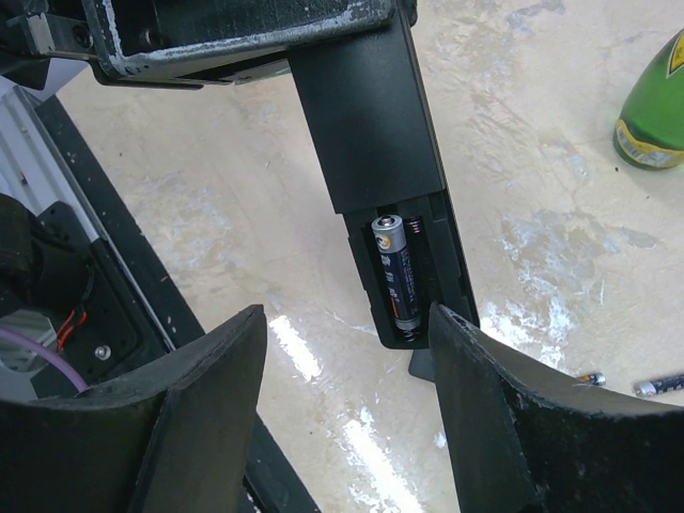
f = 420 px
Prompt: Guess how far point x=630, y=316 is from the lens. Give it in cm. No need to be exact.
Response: Roughly 31 cm.

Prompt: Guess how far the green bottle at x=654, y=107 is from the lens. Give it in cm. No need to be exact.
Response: Roughly 28 cm.

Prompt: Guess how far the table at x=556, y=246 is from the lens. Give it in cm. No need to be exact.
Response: Roughly 34 cm.

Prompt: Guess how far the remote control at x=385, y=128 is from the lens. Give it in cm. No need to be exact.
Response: Roughly 13 cm.

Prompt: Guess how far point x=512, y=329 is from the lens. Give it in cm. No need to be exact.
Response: Roughly 33 cm.

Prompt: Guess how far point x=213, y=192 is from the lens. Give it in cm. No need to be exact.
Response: Roughly 42 cm.

